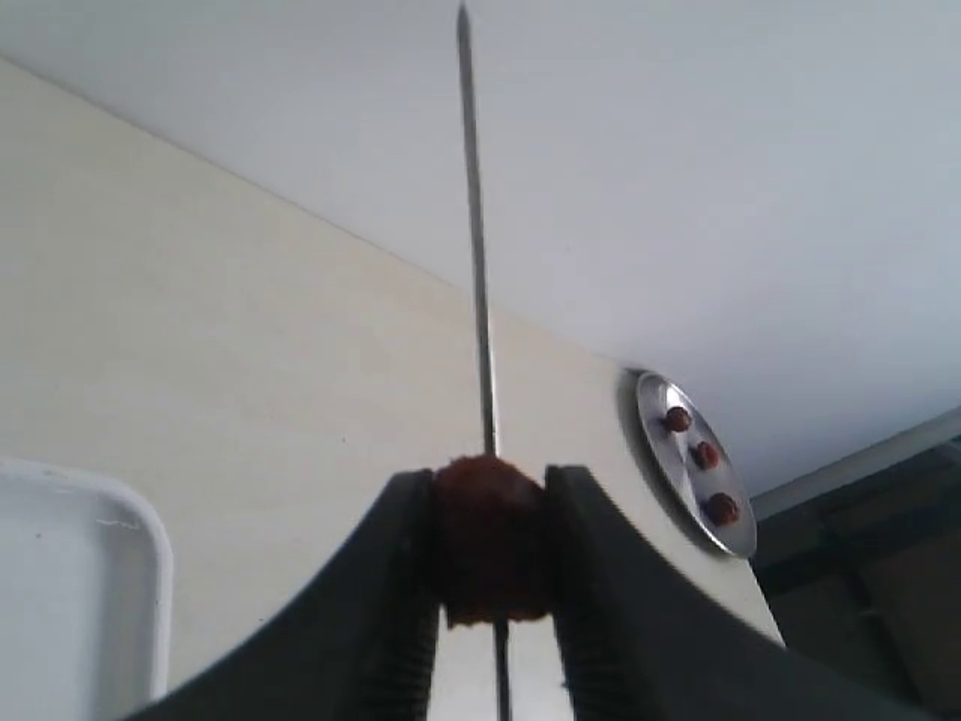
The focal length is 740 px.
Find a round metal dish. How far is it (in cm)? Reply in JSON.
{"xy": [692, 484], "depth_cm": 76.5}
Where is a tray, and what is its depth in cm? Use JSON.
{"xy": [84, 547], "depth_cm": 25.9}
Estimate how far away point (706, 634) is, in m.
0.071
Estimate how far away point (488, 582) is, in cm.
11.0
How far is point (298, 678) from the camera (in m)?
0.065
